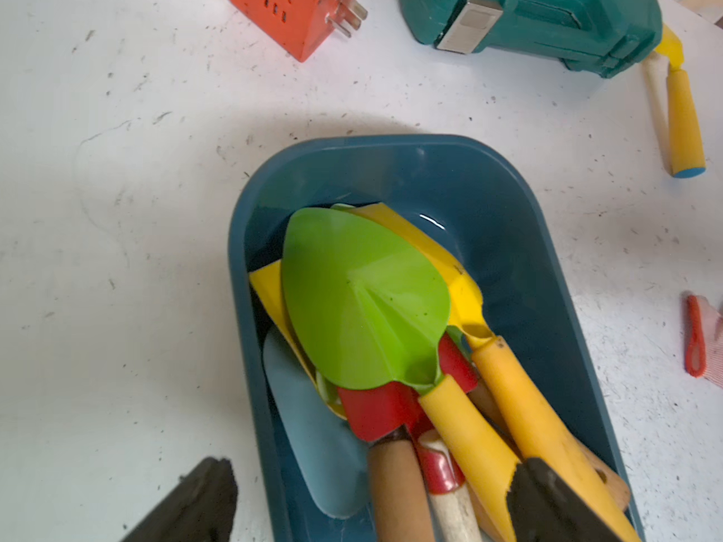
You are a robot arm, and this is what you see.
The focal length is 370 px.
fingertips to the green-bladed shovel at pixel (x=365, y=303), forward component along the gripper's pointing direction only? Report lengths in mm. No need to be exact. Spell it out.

seventy-six millimetres

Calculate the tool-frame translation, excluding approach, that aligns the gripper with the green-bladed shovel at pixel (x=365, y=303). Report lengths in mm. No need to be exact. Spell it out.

left by four millimetres / up by zero millimetres

